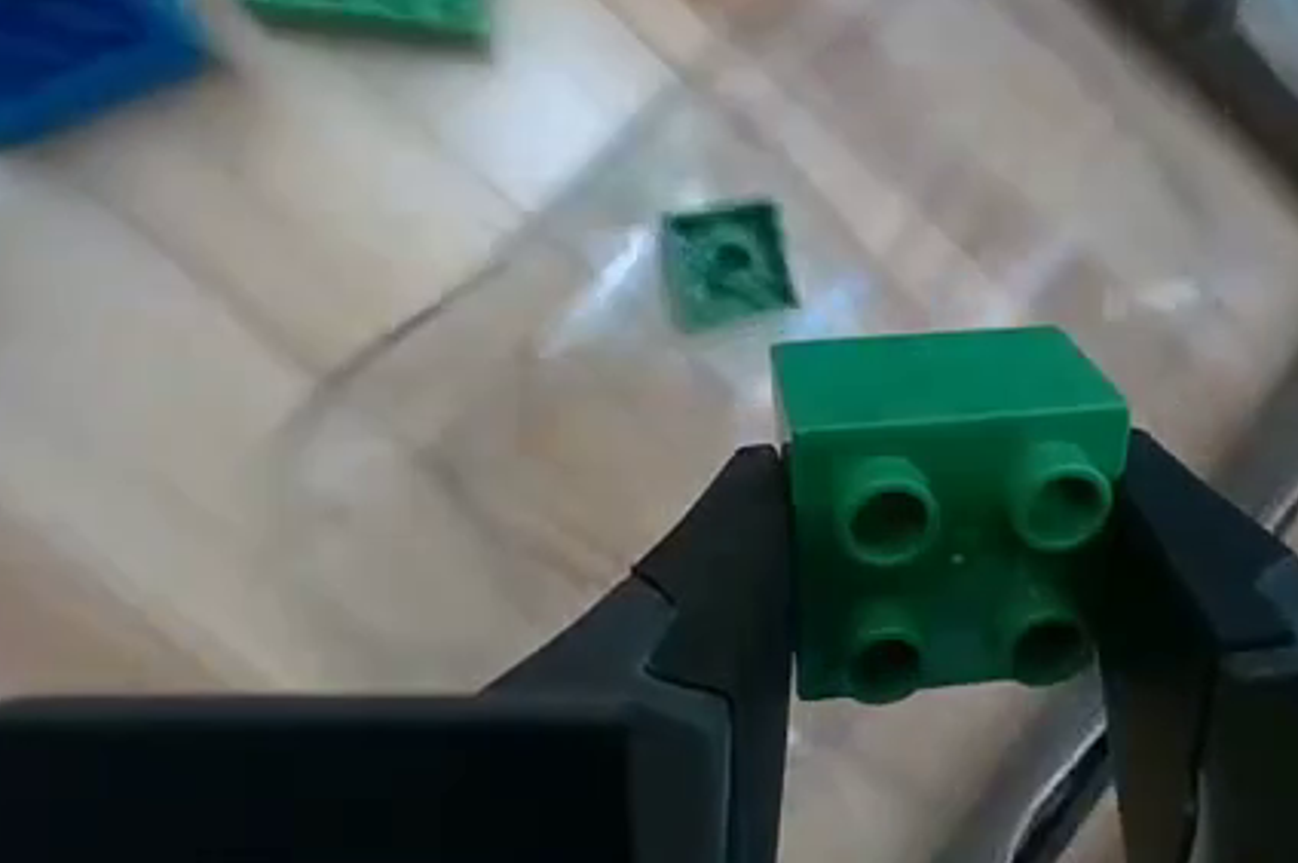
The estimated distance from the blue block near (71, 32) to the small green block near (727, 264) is 6.6 inches.
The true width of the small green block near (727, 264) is 1.3 inches.
